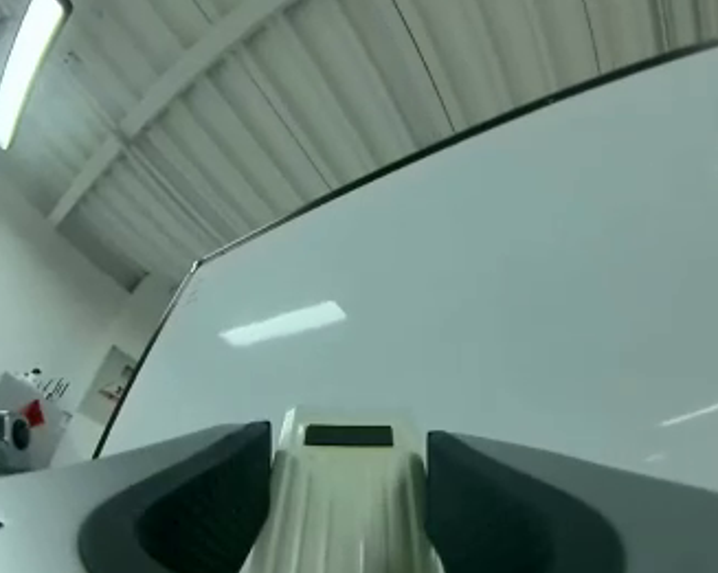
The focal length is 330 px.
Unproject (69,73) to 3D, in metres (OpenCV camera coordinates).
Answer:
(-1.671, -1.206, 1.323)

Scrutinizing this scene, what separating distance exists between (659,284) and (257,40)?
1.63 meters

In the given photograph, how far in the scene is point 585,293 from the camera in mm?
179

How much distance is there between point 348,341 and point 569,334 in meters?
0.16

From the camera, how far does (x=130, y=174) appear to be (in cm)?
185.4

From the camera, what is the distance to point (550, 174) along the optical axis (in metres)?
0.25

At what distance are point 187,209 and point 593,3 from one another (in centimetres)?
242.6

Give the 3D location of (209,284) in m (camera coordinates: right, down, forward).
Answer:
(-0.241, -0.002, 0.510)

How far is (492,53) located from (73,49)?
7.073 ft

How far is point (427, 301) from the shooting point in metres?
0.25

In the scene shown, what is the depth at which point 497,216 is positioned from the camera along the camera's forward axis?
10.08 inches

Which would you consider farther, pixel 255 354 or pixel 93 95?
pixel 93 95

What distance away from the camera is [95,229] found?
230.5 centimetres

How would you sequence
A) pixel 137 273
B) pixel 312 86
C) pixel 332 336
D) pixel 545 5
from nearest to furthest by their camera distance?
pixel 332 336 < pixel 545 5 < pixel 312 86 < pixel 137 273

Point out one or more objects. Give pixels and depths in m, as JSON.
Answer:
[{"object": "eraser", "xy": [334, 567], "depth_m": 0.076}]

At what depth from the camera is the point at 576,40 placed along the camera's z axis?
3.353 feet

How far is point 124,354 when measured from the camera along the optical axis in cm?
238.4

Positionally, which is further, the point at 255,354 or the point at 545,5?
the point at 545,5
